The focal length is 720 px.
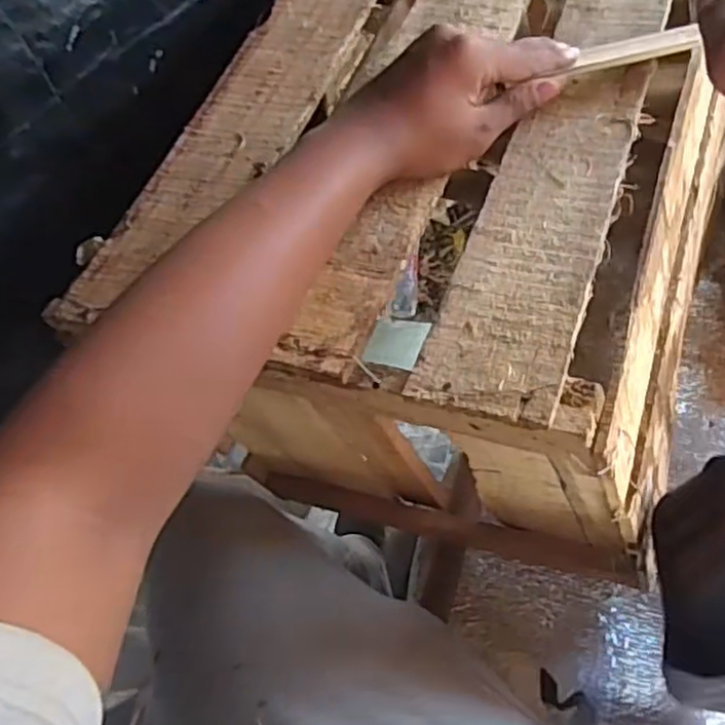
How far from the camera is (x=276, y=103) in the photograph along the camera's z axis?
1.737 feet

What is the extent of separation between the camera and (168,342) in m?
0.333

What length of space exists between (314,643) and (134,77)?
0.481 metres

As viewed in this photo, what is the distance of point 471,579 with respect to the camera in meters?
0.659

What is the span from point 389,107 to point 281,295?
0.130 m

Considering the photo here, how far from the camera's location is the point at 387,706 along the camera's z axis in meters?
0.478

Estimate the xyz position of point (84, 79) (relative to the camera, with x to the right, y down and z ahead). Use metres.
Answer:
(-0.212, -0.226, 0.617)

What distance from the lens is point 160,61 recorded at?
0.658m

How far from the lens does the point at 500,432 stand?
1.223 ft

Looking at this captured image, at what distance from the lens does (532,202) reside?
1.366ft

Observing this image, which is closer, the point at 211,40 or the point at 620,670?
the point at 620,670

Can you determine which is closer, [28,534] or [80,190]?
[28,534]

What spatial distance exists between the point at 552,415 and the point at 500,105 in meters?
0.206

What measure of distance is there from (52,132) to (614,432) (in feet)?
1.653

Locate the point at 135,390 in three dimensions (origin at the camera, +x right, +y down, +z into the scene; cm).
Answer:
(-8.9, 1.1, 31.9)

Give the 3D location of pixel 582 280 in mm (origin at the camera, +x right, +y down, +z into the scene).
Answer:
(122, -45, 374)

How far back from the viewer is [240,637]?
0.532 meters

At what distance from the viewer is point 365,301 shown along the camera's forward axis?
406 mm

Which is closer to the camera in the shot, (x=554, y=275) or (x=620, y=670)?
(x=554, y=275)

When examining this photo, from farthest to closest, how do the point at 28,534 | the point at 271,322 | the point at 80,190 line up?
the point at 80,190 → the point at 271,322 → the point at 28,534

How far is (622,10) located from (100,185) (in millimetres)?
465

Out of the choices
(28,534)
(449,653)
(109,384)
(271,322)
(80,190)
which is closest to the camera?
(28,534)

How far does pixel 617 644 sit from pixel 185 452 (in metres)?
0.450
